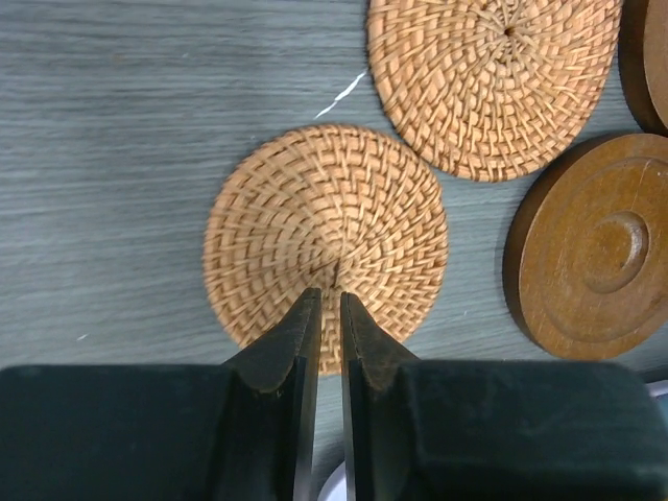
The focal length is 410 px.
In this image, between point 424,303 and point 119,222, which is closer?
point 119,222

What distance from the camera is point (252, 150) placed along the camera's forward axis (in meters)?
0.143

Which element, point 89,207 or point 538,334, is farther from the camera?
point 538,334

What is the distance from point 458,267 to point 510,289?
27mm

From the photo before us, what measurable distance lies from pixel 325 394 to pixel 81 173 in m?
0.125

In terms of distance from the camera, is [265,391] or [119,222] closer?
[265,391]

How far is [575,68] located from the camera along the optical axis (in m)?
0.160

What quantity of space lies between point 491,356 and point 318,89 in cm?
14.5

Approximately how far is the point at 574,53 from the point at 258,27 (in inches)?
4.80

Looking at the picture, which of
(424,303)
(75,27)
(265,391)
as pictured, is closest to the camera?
(265,391)

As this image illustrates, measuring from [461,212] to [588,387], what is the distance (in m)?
0.145

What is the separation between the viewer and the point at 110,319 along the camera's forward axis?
14.5 centimetres

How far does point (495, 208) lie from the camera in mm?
176

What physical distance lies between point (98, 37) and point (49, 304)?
0.291 ft

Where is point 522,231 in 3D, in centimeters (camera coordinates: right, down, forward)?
(8.0, -0.9, 17.4)

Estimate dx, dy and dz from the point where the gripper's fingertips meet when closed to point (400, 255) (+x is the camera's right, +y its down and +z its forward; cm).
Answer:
(2.8, -1.6, 1.4)

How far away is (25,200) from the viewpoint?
0.129 m

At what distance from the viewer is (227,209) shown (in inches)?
5.59

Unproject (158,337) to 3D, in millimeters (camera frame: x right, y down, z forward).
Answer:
(-66, 32, 152)

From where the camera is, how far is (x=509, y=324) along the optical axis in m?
0.195

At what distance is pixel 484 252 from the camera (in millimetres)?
180

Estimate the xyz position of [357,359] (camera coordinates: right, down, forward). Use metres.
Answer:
(0.005, 0.022, 0.085)

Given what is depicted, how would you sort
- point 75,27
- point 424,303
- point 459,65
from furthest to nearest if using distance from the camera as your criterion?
point 424,303, point 459,65, point 75,27

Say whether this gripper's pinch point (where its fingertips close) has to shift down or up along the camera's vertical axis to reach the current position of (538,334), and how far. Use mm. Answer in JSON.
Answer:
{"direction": "down", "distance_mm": 21}

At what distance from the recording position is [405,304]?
0.556 ft

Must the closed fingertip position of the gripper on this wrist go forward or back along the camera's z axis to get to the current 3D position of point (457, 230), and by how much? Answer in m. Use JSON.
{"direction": "forward", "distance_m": 0.024}

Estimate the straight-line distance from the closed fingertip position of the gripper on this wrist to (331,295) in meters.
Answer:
0.008
